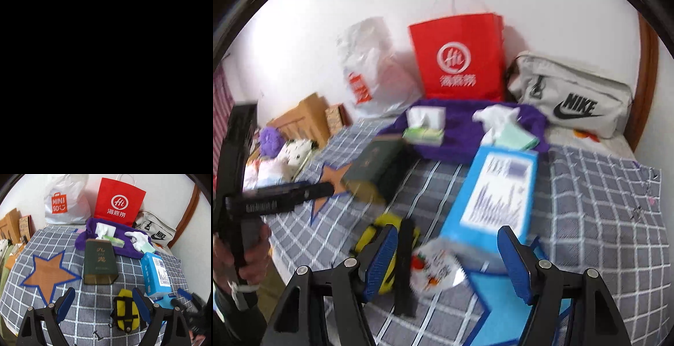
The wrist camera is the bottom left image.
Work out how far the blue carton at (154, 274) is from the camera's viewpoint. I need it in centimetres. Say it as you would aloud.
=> twenty-two centimetres
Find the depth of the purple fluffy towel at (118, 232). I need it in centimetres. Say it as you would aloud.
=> forty-two centimetres
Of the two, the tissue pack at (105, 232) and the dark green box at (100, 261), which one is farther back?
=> the tissue pack
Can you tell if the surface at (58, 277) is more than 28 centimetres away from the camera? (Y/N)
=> N
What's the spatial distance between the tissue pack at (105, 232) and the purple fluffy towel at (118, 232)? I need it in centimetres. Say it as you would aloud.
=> twelve centimetres
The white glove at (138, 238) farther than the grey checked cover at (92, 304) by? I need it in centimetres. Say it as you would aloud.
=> eighteen centimetres
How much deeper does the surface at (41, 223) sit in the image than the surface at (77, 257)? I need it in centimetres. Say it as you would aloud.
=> twenty-two centimetres
